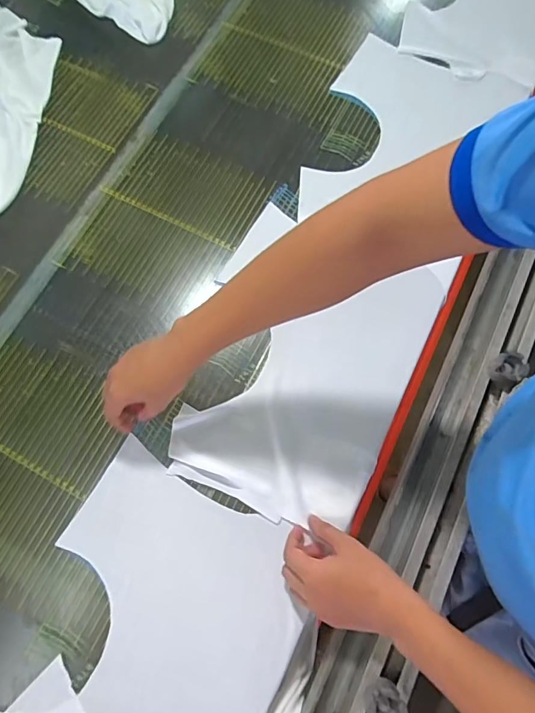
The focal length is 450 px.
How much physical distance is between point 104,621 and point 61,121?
2.433ft

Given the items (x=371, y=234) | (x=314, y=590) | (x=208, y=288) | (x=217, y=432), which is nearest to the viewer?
(x=371, y=234)

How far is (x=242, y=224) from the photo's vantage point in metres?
0.682

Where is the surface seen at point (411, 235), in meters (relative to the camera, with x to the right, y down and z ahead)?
(0.101, -0.086, 0.322)

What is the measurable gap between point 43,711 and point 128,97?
86.9 centimetres

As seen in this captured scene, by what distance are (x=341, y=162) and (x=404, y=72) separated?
0.218 metres

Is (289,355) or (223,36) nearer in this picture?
(289,355)

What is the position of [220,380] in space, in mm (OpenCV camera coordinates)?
(-65, 31, 613)

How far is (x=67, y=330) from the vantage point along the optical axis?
24.70 inches

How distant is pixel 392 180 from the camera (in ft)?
1.086

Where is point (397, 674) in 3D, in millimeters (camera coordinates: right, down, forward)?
(144, 355, 528)

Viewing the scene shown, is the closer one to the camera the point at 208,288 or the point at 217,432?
the point at 217,432

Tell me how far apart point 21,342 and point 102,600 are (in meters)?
0.353

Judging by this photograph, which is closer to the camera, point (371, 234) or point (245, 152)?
point (371, 234)

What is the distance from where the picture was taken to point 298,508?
0.565 meters

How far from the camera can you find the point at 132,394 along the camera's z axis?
0.499 meters

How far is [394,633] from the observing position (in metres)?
0.444

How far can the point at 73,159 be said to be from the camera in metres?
0.710

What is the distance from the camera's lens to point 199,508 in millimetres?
573

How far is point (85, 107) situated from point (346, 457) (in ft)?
2.312

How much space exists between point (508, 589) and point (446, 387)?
30.3 cm

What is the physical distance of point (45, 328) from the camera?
626 millimetres

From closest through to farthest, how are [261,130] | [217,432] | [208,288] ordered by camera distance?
[217,432]
[208,288]
[261,130]
